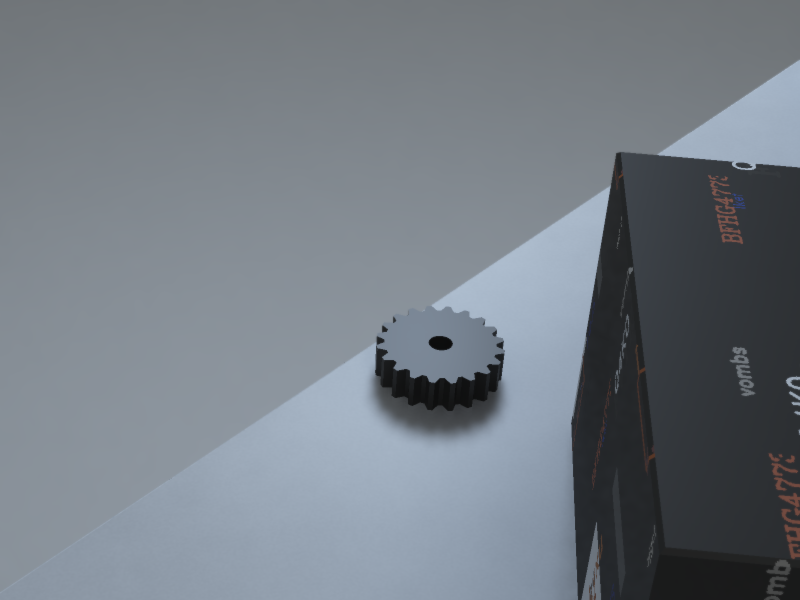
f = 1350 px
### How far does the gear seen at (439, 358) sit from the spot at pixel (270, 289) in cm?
152.2 cm.

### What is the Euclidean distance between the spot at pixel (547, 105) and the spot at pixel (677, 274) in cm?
214.0 cm.

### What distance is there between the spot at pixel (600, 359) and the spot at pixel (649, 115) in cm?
212.2 cm.

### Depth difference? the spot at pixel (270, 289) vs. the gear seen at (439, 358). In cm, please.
151.0 cm.

